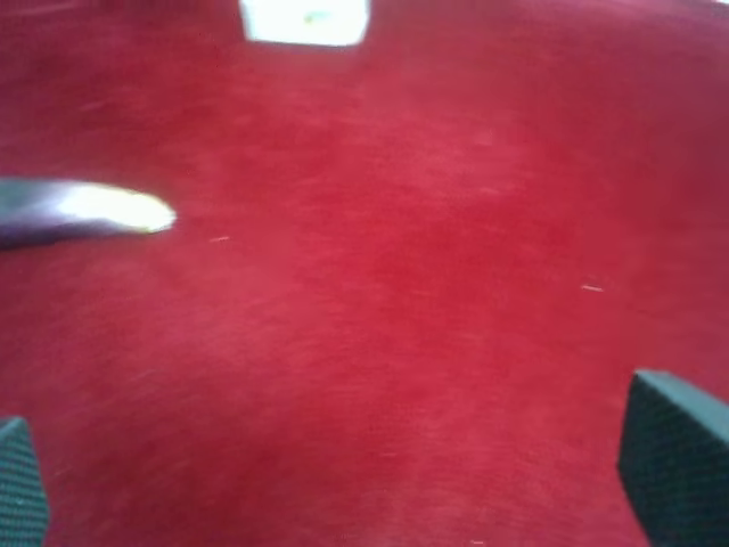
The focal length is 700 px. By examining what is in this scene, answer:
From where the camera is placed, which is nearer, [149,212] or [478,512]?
[478,512]

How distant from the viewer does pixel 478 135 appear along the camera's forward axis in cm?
50.8

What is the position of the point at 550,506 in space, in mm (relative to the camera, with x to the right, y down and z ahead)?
(91, 111, 357)

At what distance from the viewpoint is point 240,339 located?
414 mm

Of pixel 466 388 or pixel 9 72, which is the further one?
pixel 9 72

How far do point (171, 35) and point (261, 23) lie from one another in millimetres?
77

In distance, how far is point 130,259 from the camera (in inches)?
17.61

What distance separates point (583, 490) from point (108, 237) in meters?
0.326

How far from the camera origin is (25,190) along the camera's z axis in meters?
0.431

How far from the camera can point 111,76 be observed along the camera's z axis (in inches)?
21.48

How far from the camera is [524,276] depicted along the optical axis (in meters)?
0.437

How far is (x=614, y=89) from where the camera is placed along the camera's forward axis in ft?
1.752

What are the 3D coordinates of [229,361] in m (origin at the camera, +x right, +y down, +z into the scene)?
(-0.082, 0.043, 0.405)

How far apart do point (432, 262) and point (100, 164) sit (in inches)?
9.62

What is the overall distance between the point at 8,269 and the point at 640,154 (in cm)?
42.8

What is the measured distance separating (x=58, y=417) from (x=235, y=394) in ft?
0.316

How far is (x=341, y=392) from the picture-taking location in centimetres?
39.4

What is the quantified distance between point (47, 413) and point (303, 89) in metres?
0.295

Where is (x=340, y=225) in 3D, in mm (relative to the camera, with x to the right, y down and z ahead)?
(-21, -42, 462)

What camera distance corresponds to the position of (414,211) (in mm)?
468

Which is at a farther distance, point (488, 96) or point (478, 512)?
point (488, 96)
